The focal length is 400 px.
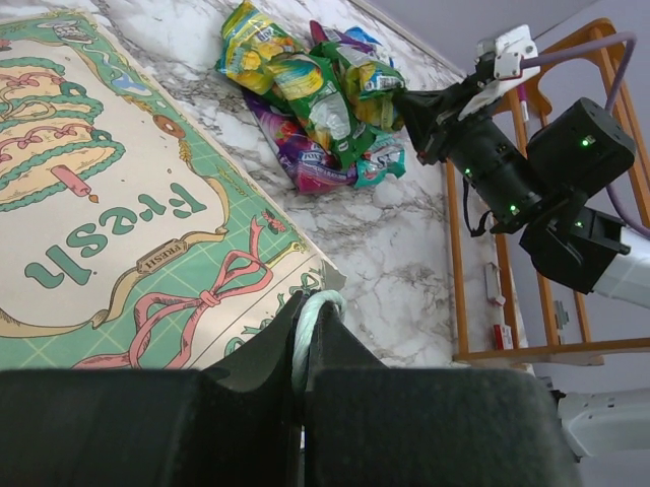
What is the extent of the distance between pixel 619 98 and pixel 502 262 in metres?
0.351

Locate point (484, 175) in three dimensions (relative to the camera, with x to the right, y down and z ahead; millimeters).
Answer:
(156, -74, 396)

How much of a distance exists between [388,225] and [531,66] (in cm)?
31.6

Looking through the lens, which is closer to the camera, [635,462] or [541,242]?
[541,242]

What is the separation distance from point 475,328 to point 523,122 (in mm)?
361

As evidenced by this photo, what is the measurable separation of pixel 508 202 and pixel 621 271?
11.6 centimetres

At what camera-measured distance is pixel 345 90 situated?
480mm

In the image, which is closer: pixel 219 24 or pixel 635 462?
pixel 219 24

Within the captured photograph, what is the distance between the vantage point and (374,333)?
0.532m

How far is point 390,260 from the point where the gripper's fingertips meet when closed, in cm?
45.6

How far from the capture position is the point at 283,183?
0.497 meters

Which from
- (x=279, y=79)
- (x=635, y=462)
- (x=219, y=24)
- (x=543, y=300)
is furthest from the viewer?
(x=635, y=462)

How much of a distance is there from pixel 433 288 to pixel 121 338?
0.550 metres

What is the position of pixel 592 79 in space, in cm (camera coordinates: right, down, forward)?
(54.3, -34.9, 81.0)

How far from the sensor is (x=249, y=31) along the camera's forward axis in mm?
498

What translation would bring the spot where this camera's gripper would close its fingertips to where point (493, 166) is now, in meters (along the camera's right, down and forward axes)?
(0.168, -0.099, 0.240)

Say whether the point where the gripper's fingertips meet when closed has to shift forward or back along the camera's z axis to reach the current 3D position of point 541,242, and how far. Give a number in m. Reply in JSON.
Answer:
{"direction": "forward", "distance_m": 0.226}

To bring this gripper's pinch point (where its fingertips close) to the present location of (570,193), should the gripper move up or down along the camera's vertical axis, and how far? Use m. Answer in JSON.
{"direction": "up", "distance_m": 0.068}

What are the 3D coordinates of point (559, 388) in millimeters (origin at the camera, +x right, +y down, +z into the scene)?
(472, 286, 808)

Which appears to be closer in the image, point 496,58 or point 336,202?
point 496,58

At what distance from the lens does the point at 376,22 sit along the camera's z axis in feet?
2.496

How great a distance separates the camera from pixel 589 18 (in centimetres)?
83.0

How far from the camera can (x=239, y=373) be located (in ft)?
0.240

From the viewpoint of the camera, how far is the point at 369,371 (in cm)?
3.4

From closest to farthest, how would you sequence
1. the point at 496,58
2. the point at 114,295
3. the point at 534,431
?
1. the point at 534,431
2. the point at 114,295
3. the point at 496,58

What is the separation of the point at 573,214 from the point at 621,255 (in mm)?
56

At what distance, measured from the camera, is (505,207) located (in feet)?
1.286
